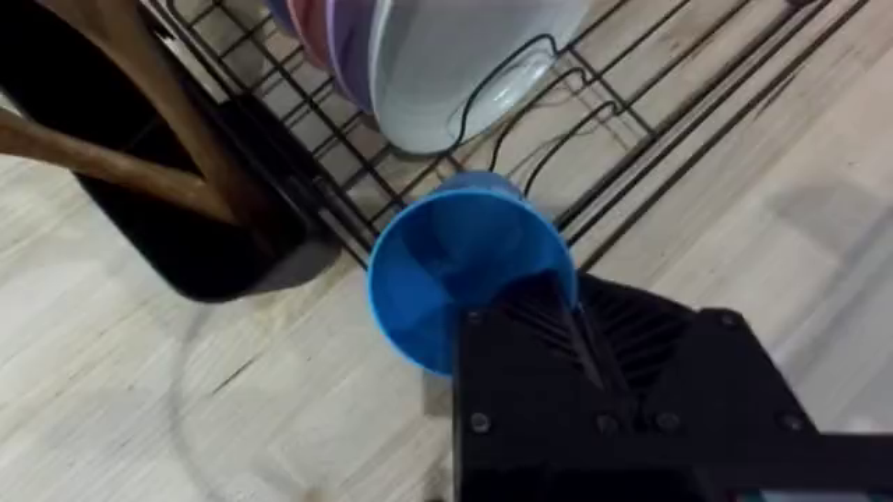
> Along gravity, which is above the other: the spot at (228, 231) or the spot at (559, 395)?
spot at (559, 395)
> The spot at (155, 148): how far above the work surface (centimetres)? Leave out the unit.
10.9
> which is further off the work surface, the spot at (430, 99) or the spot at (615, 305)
spot at (615, 305)
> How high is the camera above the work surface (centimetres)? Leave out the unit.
31.5
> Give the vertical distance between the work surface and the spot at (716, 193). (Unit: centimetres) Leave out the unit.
0.0
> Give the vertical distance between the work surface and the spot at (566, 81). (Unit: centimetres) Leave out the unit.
0.0
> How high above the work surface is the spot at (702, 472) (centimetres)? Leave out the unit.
23.1
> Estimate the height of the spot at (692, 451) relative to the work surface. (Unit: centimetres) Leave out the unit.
22.7
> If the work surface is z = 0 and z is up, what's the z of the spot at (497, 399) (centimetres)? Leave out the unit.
20.6
